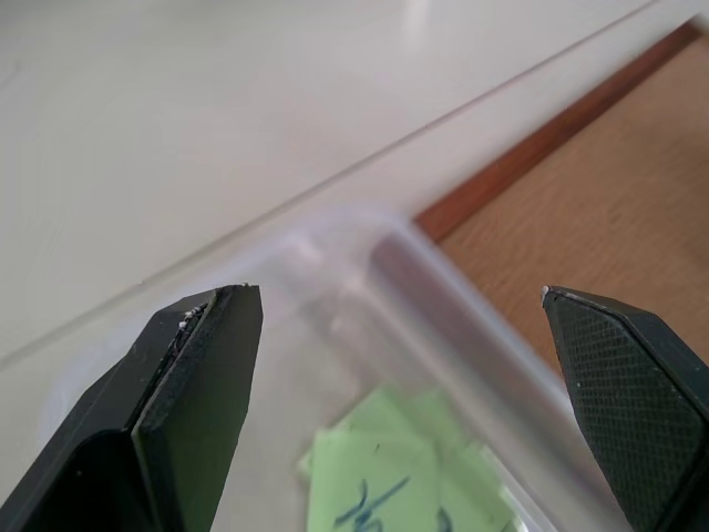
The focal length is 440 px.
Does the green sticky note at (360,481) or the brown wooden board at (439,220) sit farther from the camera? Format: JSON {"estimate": "brown wooden board"}
